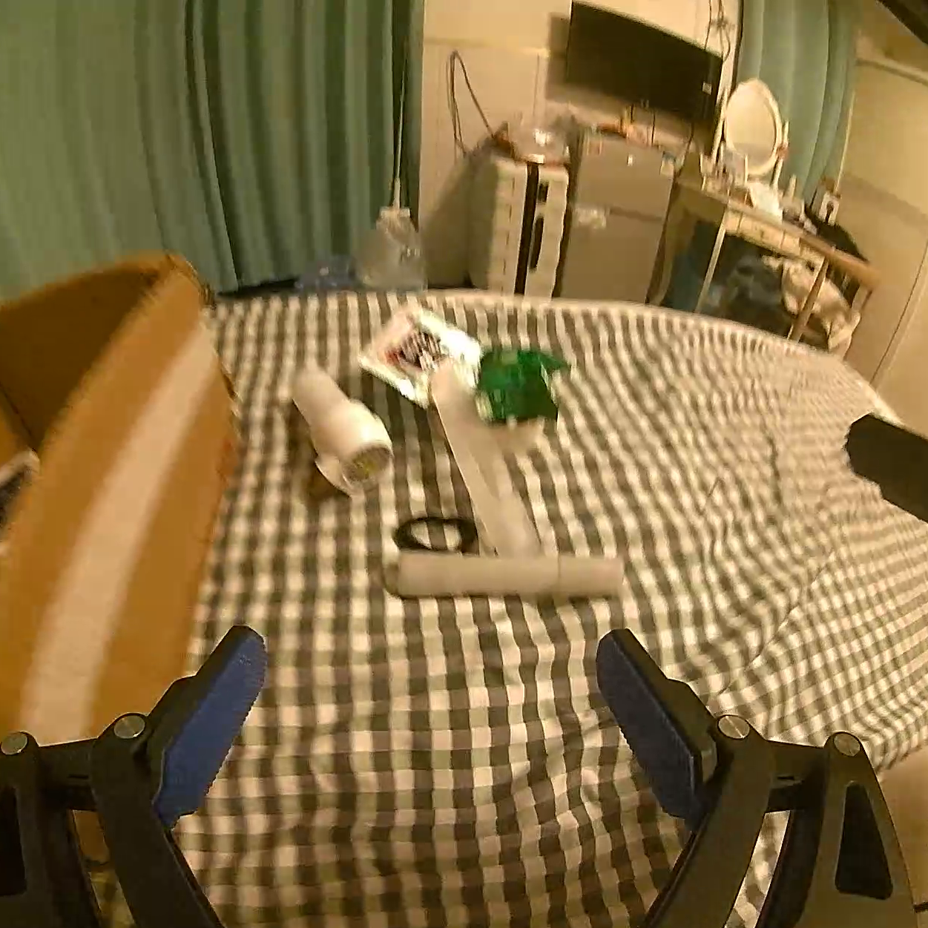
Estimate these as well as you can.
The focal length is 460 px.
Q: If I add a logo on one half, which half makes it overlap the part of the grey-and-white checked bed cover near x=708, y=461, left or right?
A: right
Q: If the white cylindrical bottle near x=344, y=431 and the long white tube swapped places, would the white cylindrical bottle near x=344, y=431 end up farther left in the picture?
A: no
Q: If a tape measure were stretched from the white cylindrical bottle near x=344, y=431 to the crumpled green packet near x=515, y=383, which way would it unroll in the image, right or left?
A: right
